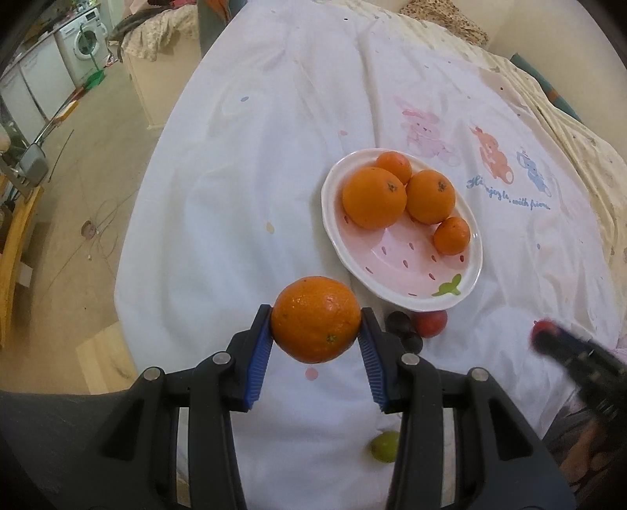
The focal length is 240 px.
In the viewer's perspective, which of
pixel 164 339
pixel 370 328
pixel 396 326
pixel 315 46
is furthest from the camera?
pixel 315 46

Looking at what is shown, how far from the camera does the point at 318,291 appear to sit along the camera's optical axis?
0.10 metres

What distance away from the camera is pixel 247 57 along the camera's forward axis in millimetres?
264

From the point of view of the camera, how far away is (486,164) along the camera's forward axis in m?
0.33

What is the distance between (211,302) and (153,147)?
1015mm

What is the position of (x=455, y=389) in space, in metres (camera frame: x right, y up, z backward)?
(0.048, -0.046, -0.062)

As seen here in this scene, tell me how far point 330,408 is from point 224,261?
146 mm

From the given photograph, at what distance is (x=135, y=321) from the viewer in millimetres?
172

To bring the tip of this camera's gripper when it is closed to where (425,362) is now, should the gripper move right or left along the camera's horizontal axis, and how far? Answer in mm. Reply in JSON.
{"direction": "right", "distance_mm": 38}

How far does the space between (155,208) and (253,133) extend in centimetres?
13.1

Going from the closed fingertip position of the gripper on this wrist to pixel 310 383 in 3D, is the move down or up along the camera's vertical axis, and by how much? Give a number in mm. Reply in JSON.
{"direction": "down", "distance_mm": 69}

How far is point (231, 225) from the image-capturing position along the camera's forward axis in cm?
19.5

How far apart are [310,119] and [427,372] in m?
0.30

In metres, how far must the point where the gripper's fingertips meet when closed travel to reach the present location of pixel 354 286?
0.09

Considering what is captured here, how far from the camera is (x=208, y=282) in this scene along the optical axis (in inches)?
6.86

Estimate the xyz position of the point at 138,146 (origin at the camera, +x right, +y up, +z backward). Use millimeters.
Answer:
(-801, 477, -804)

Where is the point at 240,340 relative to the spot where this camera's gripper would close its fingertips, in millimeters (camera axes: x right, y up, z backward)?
(-29, 0, 43)

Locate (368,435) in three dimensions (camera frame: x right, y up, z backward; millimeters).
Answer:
(45, -154, -156)

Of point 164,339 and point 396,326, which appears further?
point 396,326

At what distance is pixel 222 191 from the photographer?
0.660ft

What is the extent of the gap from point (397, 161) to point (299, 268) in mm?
156

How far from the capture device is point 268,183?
0.22 metres

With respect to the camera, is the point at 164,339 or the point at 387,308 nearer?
the point at 164,339

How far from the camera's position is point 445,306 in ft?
0.65

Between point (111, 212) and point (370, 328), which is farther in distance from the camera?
point (111, 212)

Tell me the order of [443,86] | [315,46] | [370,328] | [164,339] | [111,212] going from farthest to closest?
1. [111,212]
2. [443,86]
3. [315,46]
4. [164,339]
5. [370,328]

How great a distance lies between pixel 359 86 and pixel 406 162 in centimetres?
20.3
